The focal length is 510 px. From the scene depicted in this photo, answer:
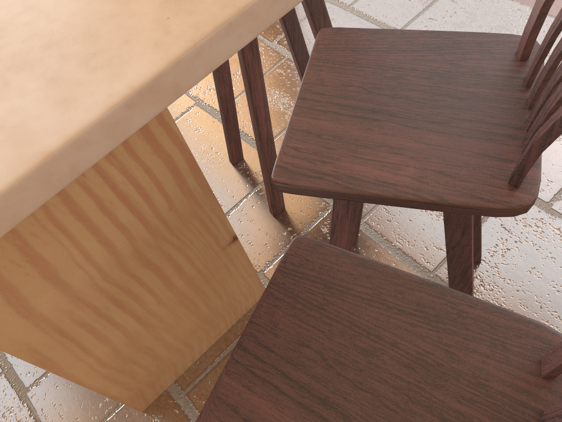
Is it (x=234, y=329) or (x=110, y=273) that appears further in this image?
(x=234, y=329)

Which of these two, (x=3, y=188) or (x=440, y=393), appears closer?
(x=3, y=188)

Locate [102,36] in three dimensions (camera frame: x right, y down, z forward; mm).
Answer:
(-174, -170, 492)

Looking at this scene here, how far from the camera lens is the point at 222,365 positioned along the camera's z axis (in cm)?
159

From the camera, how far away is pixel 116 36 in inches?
19.2

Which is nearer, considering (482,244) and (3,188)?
(3,188)

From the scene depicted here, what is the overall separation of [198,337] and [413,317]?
3.20 feet

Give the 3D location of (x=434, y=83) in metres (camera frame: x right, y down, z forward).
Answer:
(0.28, -0.23, 0.91)

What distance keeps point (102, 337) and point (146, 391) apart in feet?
1.26

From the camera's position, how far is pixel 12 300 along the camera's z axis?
94 cm

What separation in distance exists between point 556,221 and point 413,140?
1.04m

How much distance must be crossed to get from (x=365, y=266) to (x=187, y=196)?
1.69 feet

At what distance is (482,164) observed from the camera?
81 centimetres

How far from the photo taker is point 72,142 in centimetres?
43

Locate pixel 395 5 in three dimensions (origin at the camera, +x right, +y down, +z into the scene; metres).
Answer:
(0.52, -0.94, 2.31)

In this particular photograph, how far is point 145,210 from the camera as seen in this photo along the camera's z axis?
41.6 inches

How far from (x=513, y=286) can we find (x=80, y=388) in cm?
141

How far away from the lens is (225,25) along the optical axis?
471mm

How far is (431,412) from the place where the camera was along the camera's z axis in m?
0.63

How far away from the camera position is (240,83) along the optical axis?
2.24 meters

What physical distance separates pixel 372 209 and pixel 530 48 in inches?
37.5

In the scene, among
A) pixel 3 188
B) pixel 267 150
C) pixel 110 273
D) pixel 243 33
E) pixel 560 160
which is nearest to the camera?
pixel 3 188

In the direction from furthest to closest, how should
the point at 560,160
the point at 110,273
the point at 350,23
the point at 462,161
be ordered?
1. the point at 350,23
2. the point at 560,160
3. the point at 110,273
4. the point at 462,161
